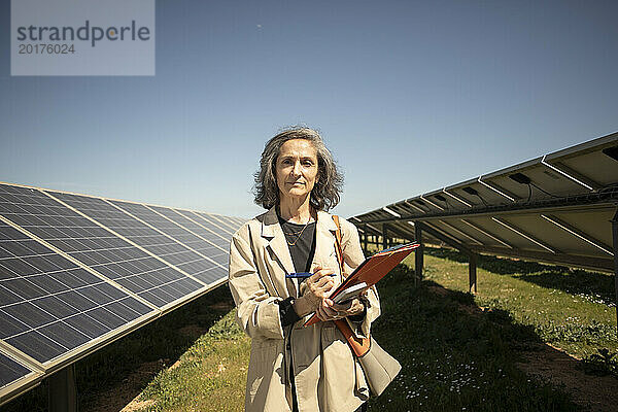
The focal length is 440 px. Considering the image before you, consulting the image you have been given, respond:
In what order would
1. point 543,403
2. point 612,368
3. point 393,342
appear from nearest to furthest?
1. point 543,403
2. point 612,368
3. point 393,342

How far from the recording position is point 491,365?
6.28 meters

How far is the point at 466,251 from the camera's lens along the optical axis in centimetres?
1255

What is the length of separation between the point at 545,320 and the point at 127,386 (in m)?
8.00

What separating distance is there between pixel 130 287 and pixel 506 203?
5925 mm

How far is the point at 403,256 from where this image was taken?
7.30 feet

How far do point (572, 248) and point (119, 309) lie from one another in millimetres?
7211

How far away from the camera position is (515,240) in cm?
951

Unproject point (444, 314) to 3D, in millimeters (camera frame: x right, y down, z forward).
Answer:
(2925, 2347, 9461)

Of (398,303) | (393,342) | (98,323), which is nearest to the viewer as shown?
(98,323)

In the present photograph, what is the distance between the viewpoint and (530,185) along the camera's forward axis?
636 centimetres

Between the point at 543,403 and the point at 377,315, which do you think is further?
the point at 543,403

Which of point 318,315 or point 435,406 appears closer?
point 318,315

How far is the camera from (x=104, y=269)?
567cm

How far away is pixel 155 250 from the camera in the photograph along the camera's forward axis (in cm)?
788

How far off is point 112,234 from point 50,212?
1.03 m

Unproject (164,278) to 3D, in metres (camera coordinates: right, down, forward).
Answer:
(-2.17, 1.09, 6.58)

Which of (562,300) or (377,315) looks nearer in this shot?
(377,315)

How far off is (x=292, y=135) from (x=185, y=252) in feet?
23.1

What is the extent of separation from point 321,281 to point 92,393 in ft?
18.2

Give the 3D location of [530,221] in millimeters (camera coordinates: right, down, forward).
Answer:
(3899, 280, 7695)

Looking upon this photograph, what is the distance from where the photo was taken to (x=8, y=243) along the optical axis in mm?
4906

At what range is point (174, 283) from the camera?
21.7 ft
